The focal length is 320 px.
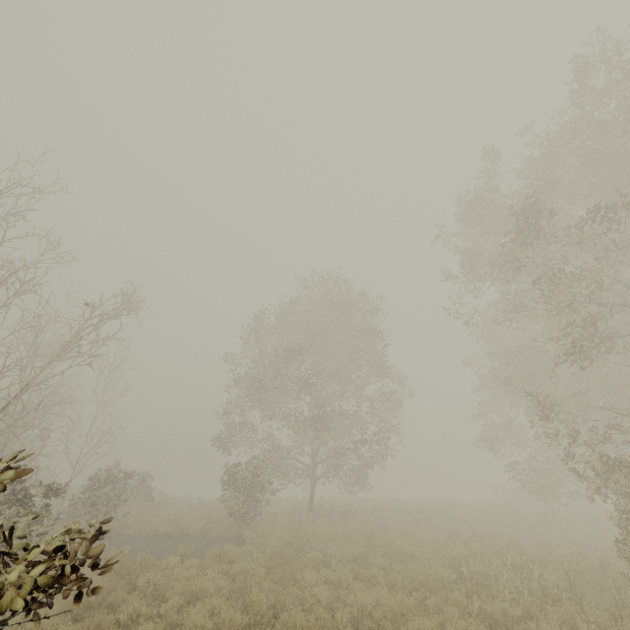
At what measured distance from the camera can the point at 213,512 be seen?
17.7 m

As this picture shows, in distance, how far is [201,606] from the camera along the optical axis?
6508 millimetres

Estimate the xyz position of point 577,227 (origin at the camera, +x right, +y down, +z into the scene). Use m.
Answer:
(7.25, -2.41, 8.71)

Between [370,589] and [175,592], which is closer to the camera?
[175,592]

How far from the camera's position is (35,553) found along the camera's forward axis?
6.39ft

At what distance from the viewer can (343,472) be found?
74.0ft

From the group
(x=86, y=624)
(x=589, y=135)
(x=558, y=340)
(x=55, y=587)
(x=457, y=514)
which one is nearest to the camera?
(x=55, y=587)

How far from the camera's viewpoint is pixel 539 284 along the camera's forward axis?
9.12 meters

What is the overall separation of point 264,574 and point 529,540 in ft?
40.8

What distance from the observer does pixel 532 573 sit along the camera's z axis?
8.77m

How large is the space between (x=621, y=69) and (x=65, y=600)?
22.0 m

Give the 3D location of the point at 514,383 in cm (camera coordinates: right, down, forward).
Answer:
(877, 301, 1385)

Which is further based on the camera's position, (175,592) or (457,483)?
(457,483)

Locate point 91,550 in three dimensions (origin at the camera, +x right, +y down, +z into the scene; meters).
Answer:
(-1.81, 1.90, 2.54)

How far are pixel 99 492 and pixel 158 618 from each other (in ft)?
37.6

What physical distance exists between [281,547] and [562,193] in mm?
15564

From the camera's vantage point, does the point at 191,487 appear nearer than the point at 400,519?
No

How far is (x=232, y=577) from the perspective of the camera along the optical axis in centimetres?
871

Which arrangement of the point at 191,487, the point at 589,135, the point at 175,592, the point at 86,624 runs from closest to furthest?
1. the point at 86,624
2. the point at 175,592
3. the point at 589,135
4. the point at 191,487

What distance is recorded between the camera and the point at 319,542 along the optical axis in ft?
36.2

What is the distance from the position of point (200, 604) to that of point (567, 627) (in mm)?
7090

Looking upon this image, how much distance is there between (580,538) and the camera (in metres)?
14.1

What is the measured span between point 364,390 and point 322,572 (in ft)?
41.4
